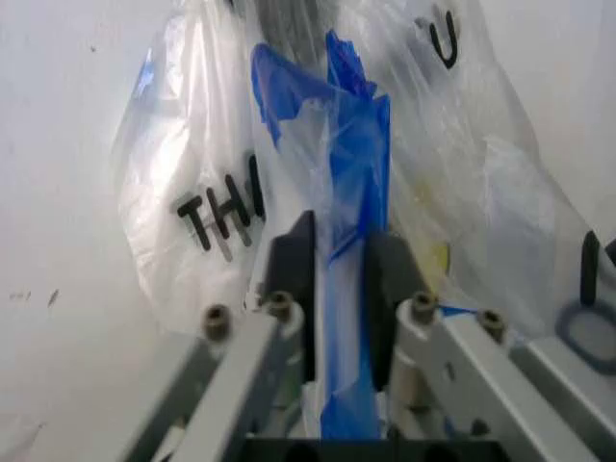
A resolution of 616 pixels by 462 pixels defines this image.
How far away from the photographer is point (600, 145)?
416 mm

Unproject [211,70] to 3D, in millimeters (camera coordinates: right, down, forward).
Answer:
(-61, -78, 199)

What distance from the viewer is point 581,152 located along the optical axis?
0.411m

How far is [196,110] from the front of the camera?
0.204m

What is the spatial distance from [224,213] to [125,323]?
13.8 centimetres

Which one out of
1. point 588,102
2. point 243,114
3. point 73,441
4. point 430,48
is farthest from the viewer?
point 588,102

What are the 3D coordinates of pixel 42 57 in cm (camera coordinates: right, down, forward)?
(-17.0, -8.5, 19.9)

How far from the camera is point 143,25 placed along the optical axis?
0.699 ft

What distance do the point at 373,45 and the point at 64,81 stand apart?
0.701ft

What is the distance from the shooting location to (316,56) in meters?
0.209

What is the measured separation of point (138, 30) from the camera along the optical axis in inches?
8.38

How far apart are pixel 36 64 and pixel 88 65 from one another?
0.028 meters

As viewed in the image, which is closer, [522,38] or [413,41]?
[413,41]

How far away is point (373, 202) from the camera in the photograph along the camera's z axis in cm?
12.5

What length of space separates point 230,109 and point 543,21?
0.362 meters

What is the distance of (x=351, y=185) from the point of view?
0.125 m
